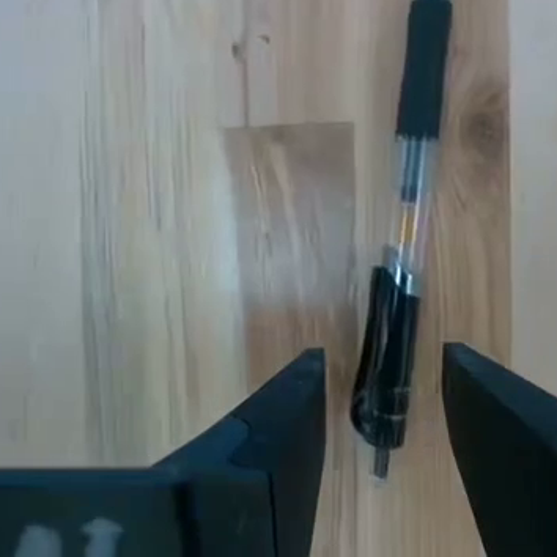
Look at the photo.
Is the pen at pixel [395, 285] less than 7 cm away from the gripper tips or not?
Yes.
